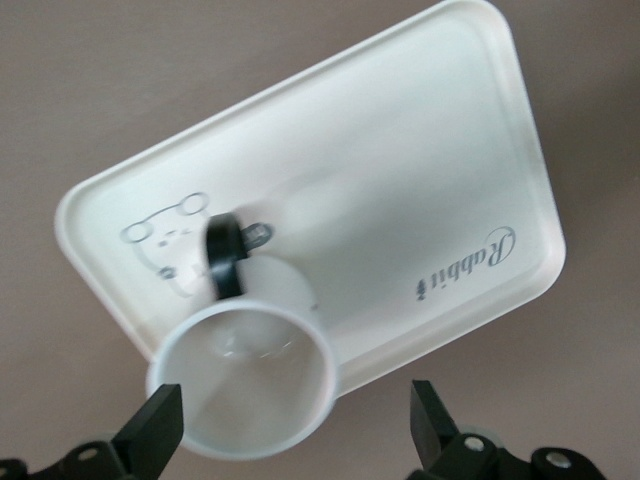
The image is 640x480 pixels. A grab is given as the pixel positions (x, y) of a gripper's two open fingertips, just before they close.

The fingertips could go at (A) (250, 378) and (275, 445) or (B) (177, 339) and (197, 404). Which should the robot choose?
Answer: A

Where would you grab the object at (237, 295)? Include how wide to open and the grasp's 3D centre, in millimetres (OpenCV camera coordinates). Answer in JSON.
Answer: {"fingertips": [[254, 311], [291, 261]], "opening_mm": 36, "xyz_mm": [-28, 24, 218]}

